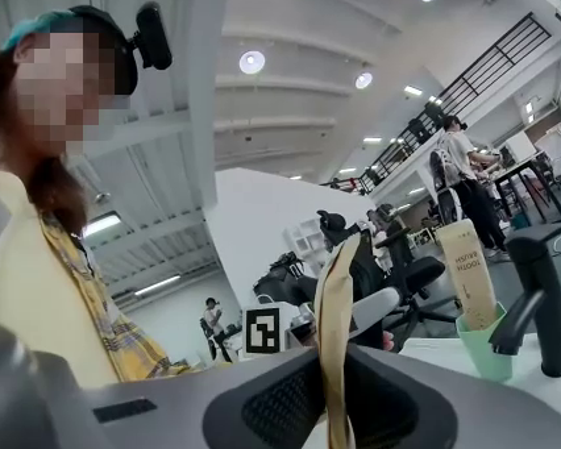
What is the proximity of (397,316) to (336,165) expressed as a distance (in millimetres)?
7173

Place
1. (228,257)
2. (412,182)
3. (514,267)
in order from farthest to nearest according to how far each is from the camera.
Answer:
(412,182) > (228,257) > (514,267)

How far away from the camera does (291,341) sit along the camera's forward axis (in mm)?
185

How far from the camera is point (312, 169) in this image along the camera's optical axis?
8.411 m

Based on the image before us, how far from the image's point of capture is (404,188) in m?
5.982

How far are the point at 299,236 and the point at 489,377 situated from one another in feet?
12.633

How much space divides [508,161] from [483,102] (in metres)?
3.812

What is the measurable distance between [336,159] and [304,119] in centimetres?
207.0

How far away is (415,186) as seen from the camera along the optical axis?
5.765 meters

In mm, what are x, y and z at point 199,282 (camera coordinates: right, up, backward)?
(-2189, -1472, -5229)

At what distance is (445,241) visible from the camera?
196mm

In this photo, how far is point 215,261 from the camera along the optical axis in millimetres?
5467

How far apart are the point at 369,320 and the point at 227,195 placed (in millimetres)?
3638

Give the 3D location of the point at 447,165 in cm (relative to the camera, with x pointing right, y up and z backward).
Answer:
(156.8, 64.2, -148.0)

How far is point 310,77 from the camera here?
17.566 ft

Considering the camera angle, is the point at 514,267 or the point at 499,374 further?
the point at 514,267

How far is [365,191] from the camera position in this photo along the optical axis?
7226mm

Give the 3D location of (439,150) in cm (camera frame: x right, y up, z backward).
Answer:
(155.8, 82.3, -157.6)

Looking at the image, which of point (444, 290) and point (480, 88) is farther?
point (480, 88)

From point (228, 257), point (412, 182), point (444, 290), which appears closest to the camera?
point (444, 290)

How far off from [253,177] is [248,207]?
85.4 centimetres

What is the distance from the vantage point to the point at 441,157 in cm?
152.8
